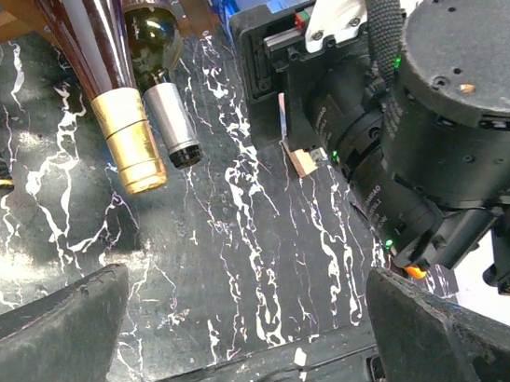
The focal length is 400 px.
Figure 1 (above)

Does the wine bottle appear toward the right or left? Left
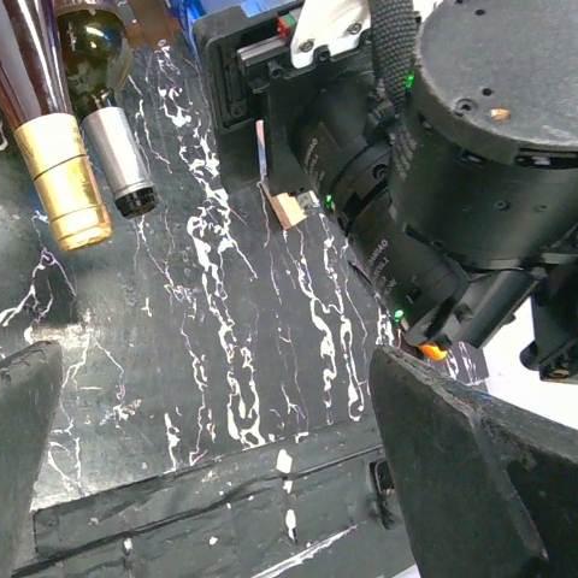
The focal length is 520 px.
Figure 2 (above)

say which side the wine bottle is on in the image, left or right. Left
